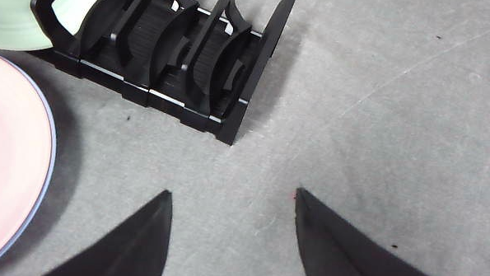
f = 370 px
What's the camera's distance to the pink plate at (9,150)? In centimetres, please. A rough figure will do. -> The distance from the camera to the pink plate at (9,150) is 29 cm.
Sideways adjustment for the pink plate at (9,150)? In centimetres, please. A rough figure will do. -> The arm's lateral step to align the jaws with the pink plate at (9,150) is 18 cm to the left.
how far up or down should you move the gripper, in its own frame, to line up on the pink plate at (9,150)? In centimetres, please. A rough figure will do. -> The up/down offset of the pink plate at (9,150) from the tool axis, in the tool frame, is 6 cm down.
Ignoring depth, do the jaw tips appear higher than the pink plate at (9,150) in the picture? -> No.
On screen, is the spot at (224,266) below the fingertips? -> Yes.
